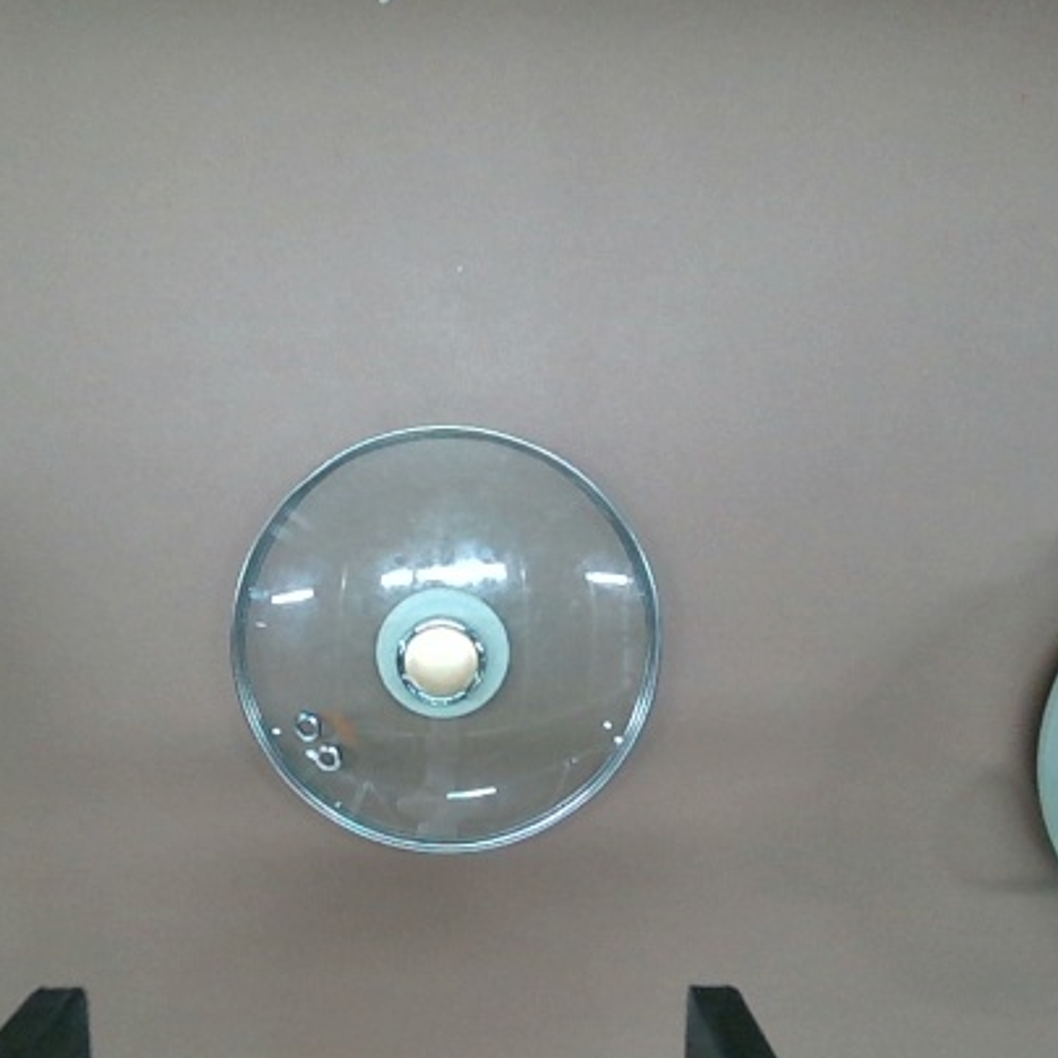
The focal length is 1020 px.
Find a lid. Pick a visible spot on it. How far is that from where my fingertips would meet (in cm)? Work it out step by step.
Where the fingertips would meet: pixel (391, 1010), depth ~ 16.4 cm
Lid: pixel (450, 628), depth ~ 51.3 cm
Forward = object depth - fingertip depth = 51.3 - 16.4 = 34.9 cm
Right of the fingertips ~ 0.8 cm
Down from the fingertips ~ -6.2 cm
Distance = sqrt(forward**2 + right**2 + down**2) = sqrt(34.9**2 + 0.8**2 + (-6.2)**2) = 35.5 cm
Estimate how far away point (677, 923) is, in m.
0.585
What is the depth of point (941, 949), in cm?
58.5
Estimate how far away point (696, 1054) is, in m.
0.143
